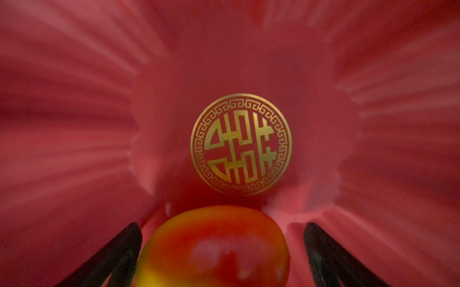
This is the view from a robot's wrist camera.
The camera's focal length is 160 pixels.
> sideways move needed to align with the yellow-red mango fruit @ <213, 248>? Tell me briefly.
Should be 0.4 cm left.
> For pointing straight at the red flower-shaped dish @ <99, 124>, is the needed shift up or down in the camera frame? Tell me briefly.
Up in the wrist-cam view.
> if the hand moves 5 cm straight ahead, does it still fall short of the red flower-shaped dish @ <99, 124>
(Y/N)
N.
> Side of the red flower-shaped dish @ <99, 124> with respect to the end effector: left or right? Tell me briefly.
My answer: left.
